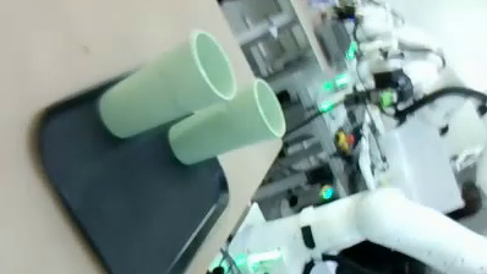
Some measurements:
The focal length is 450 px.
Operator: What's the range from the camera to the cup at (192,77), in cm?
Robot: 47.3
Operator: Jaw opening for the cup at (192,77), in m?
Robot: 0.073
